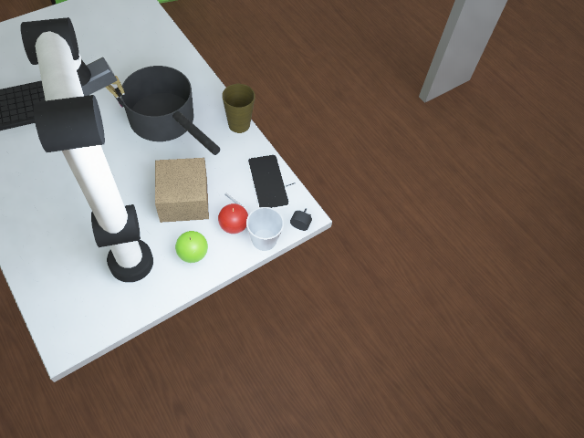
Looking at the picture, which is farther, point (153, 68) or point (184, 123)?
point (153, 68)

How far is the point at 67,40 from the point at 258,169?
21.23 inches

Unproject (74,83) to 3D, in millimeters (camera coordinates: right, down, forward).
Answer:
(-326, -203, 822)

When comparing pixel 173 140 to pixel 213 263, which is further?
pixel 173 140

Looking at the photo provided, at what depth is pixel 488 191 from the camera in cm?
243.0

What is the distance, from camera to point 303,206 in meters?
1.310

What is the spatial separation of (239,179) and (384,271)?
1035 mm

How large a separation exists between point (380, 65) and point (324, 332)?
1.452 meters

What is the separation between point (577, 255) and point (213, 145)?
69.29 inches

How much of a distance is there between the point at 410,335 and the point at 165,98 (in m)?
1.246

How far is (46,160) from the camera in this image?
132.8 cm

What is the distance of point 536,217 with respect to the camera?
2375 mm

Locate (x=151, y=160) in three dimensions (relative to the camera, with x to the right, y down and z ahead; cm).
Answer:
(-34.6, -14.5, 134.9)

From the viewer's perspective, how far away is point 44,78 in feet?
2.740

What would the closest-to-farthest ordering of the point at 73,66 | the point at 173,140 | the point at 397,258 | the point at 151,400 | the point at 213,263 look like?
the point at 73,66
the point at 213,263
the point at 173,140
the point at 151,400
the point at 397,258

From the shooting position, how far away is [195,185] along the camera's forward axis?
1220 millimetres

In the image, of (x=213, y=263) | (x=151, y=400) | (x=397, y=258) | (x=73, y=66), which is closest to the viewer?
(x=73, y=66)

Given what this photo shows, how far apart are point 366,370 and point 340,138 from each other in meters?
1.067

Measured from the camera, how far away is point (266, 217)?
48.59 inches

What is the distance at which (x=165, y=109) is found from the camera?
143.0cm

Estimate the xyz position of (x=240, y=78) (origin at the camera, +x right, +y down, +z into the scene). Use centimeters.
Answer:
(-25.1, -68.2, 267.5)

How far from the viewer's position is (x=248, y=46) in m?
2.792
